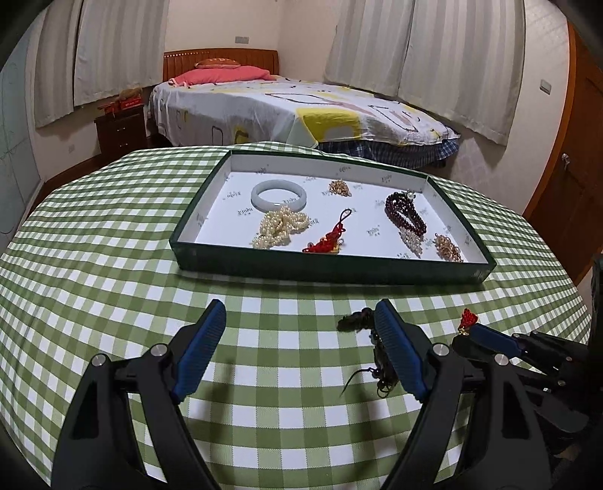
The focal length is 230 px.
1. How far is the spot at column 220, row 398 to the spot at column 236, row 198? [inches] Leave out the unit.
9.0
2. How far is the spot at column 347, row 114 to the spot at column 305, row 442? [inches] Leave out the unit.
25.9
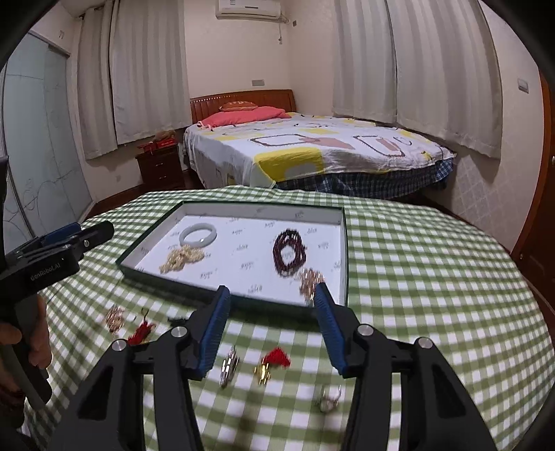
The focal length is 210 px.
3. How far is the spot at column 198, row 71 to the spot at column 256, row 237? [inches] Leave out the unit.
101.6
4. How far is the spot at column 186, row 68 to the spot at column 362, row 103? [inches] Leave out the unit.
73.5
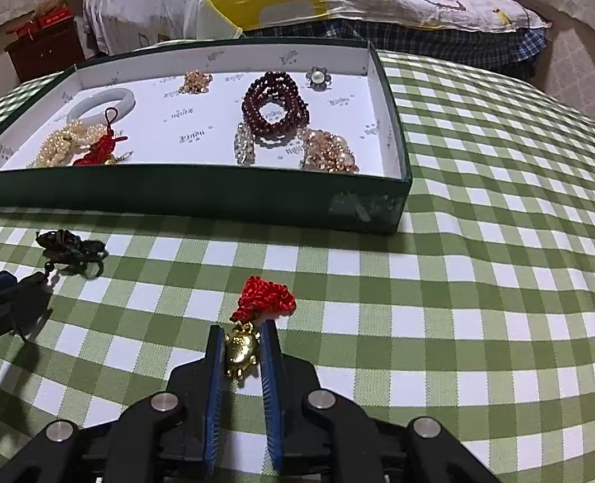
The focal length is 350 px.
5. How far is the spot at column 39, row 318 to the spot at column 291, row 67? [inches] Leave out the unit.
11.5
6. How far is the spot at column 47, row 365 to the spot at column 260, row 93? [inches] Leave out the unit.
9.3
